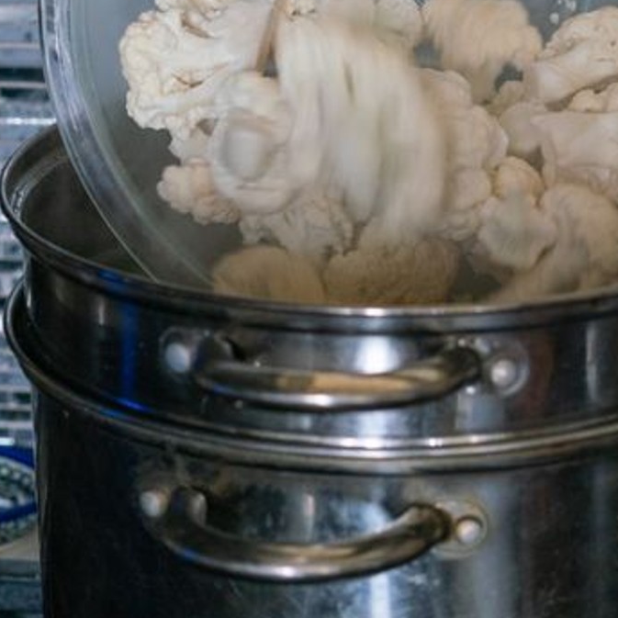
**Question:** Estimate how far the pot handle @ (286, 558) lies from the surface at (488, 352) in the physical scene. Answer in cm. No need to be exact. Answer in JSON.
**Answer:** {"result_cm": 9}

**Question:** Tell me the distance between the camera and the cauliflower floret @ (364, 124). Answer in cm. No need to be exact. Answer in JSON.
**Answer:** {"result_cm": 93}

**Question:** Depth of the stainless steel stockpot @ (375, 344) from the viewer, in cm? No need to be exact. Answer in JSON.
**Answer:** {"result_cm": 83}

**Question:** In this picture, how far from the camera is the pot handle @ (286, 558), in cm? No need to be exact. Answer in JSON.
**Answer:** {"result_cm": 84}

